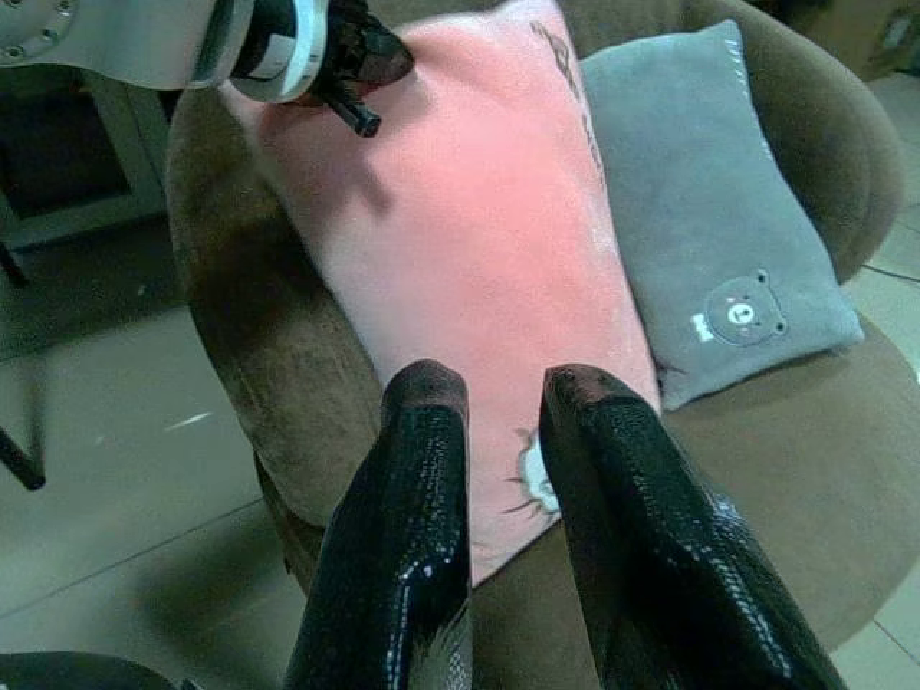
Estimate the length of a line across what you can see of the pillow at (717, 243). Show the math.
Real span ~ 37.7 cm
Opposite edges: (642, 40), (763, 368)
Apparent span = sqrt((763 - 642)**2 + (368 - 40)**2) = 350 px
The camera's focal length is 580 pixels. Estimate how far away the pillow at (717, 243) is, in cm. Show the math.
Depth = focal length * real span / apparent span = 580 * 37.7 / 350 = 62.5 cm
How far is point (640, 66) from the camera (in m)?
0.625
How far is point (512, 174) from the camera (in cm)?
40.4
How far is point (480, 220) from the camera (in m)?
0.394
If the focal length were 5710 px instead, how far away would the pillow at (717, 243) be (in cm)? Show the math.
Depth = focal length * real span / apparent span = 5710 * 37.7 / 350 = 615.0 cm
